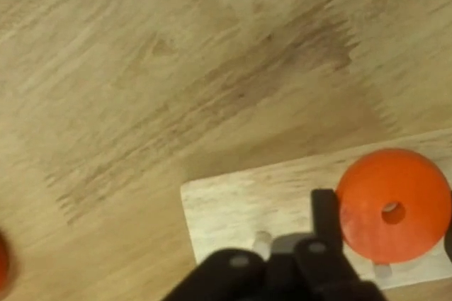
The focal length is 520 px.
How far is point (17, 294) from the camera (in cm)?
21.5
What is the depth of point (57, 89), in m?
0.205
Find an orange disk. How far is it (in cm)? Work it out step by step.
Position in the image: (395, 178)
Edge pixels: (387, 148), (404, 262)
Span in the image = √((404 - 387)² + (262 - 148)²) = 115 px
Real span ≈ 3.6 cm
Depth = focal length × real span / span in the image = 520 × 3.6 / 115 = 16.3 cm
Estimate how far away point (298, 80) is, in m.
0.198
